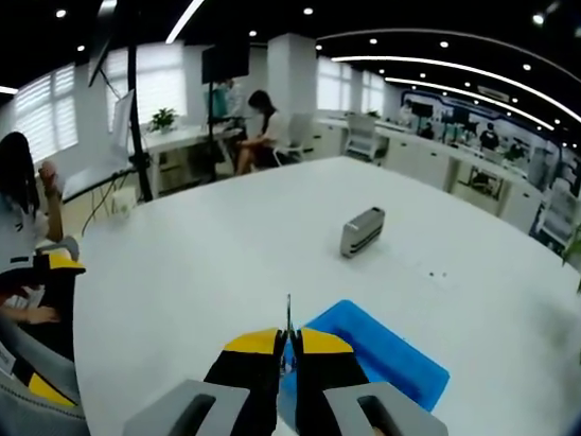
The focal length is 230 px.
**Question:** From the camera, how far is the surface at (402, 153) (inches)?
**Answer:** It's 90.9 inches away.

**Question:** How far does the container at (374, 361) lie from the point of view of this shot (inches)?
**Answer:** Looks like 8.8 inches.

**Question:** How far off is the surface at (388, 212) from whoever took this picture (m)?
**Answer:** About 0.584 meters from the camera.

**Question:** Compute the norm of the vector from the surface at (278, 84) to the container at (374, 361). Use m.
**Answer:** ~4.263 meters

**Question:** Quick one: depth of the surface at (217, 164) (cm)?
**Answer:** 226.7 centimeters, roughly.

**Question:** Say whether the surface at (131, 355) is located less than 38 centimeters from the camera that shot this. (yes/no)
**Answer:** Yes

